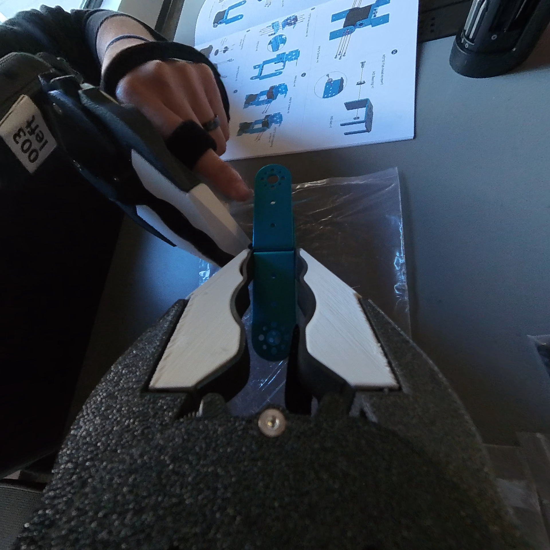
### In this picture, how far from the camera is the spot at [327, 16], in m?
around 0.260 m

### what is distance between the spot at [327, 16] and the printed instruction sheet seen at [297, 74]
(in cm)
around 7.7 cm

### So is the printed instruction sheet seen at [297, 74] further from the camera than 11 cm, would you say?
yes

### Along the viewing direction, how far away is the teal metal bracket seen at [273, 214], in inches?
around 5.8 in

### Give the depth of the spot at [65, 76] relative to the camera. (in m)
around 0.129 m

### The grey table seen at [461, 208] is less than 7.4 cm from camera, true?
no

